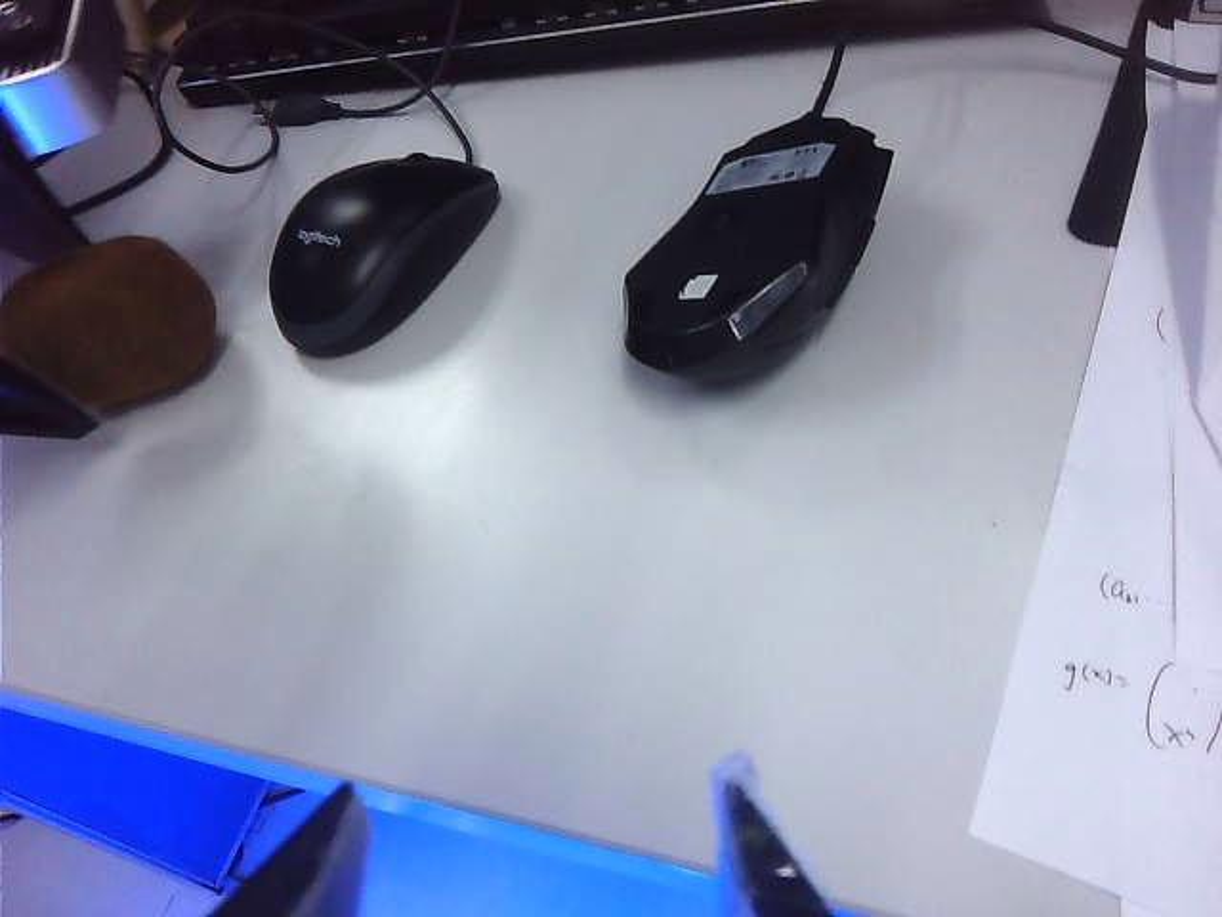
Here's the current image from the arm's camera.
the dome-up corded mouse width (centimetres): 5.9
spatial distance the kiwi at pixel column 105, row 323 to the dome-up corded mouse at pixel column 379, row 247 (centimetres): 9.8
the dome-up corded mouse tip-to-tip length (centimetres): 9.9
